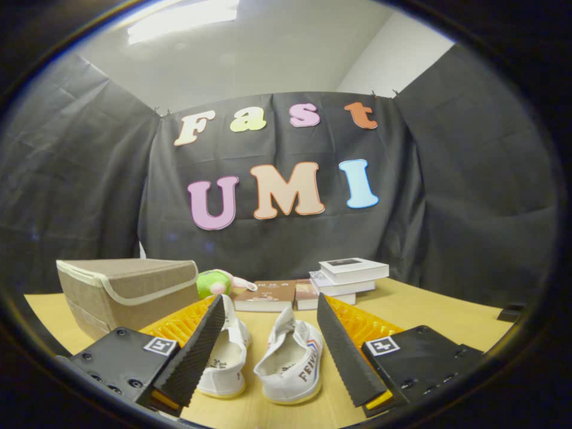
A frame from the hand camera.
The distance between the lens and the spot at pixel x=122, y=136 is 78 centimeters.
The spot at pixel x=163, y=141 appears at a camera distance of 102 centimeters.
Relative to the camera, the spot at pixel x=154, y=220 sits at a depth of 93 centimeters.
Measured from the camera, the spot at pixel x=314, y=226 is 93 centimeters away.
The distance between the lens and the spot at pixel x=165, y=226 is 94 centimeters.
The photo places the spot at pixel x=364, y=134 at a depth of 102 centimeters.
